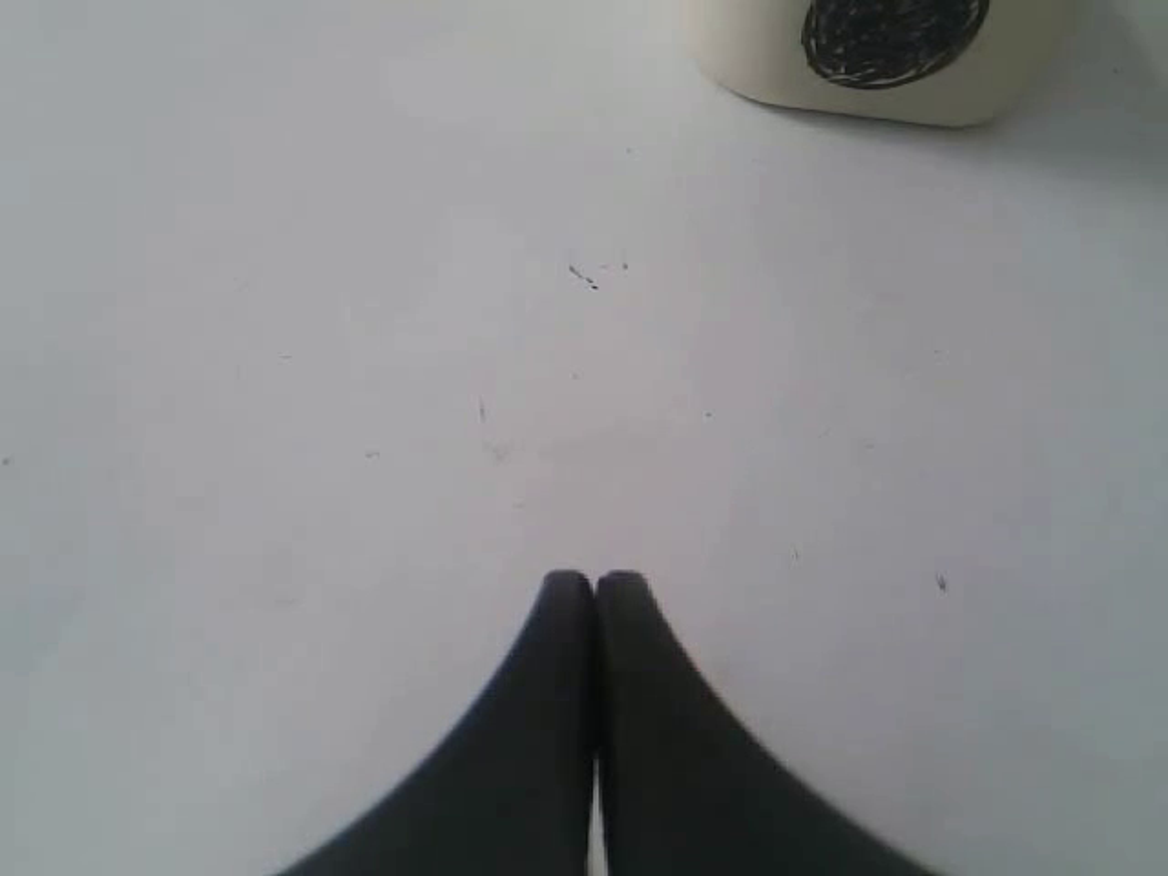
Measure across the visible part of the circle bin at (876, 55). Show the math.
Real size ≈ 14.1 cm
Edge pixels: (699, 62), (1044, 62)
Size in the image = 1044 - 699 = 345 px
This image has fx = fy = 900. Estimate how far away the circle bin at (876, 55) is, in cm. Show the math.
Depth = focal length · real size / size in the image = 900 · 14.1 / 345 = 36.8 cm
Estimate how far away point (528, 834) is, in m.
0.063
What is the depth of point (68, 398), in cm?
26.0
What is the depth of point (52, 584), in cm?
22.9
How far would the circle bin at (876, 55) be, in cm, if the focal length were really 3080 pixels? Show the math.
Depth = focal length · real size / size in the image = 3080 · 14.1 / 345 = 125.9 cm
